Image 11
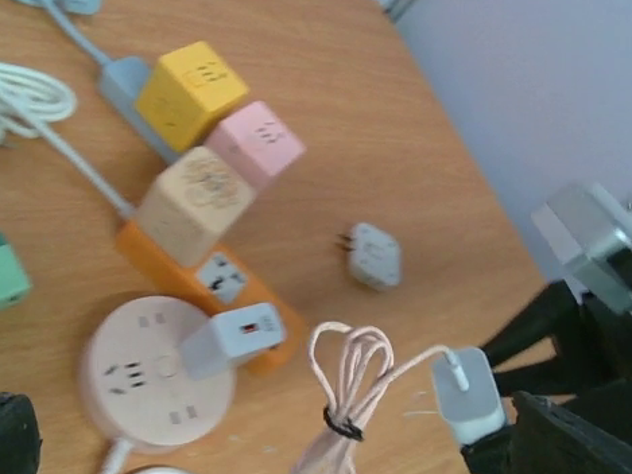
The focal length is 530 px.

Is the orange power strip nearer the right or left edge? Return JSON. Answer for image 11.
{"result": "left"}

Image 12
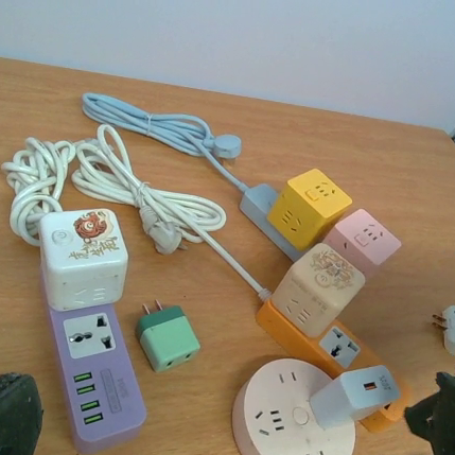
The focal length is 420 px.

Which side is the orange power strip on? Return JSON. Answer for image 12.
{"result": "right"}

